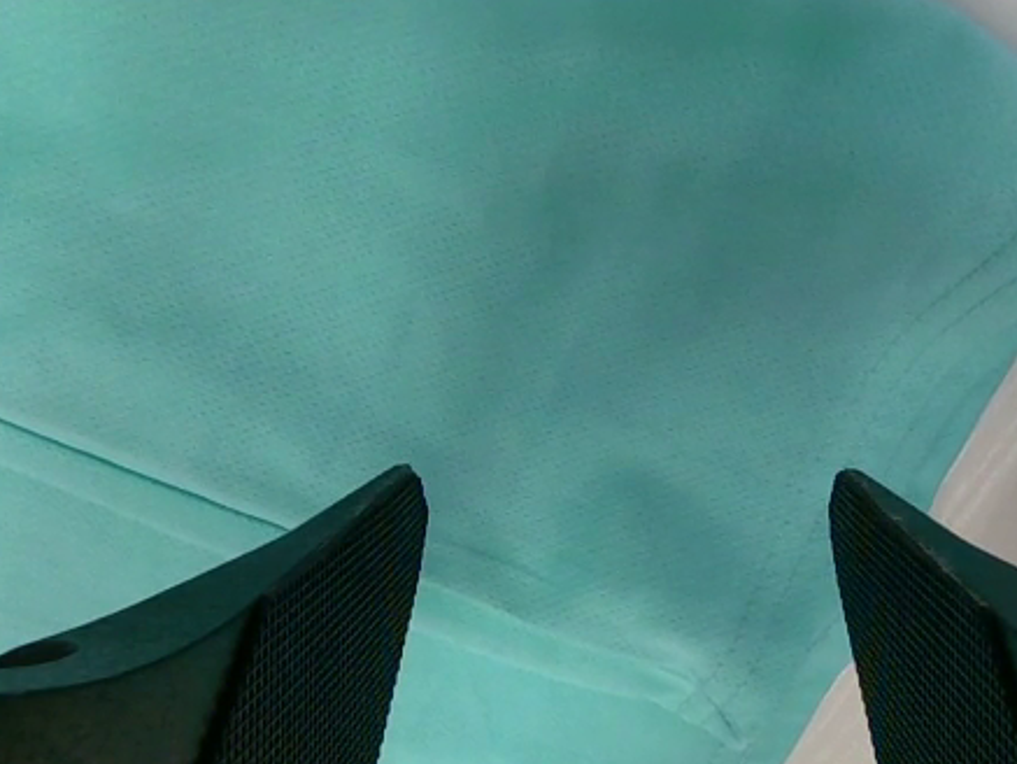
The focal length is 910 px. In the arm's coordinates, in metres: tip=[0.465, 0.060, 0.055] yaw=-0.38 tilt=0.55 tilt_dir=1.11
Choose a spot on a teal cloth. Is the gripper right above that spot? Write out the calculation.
Teal cloth: pixel (338, 147)
Going straight down, the gripper lands at: (615, 409)
Offset right in the picture: about -0.049 m
Offset up in the picture: about 0.050 m
Picture right, in the arm's axes = (cos(yaw), sin(yaw)) = (cos(-0.38), sin(-0.38)) = (0.929, -0.371)
Picture up, in the arm's axes = (-sin(yaw), cos(yaw)) = (0.371, 0.929)
Move = offset right * picture right + offset up * picture up = -0.049 * (0.929, -0.371) + 0.050 * (0.371, 0.929) = (-0.027, 0.065) m
New position = tip + move = (0.465, 0.060) + (-0.027, 0.065) = (0.438, 0.125) m
Length of the move = sqrt((-0.027)^2 + 0.065^2) = 0.070 m
Lined up (within 0.02 m)? 0.070 >= 0.02, so no
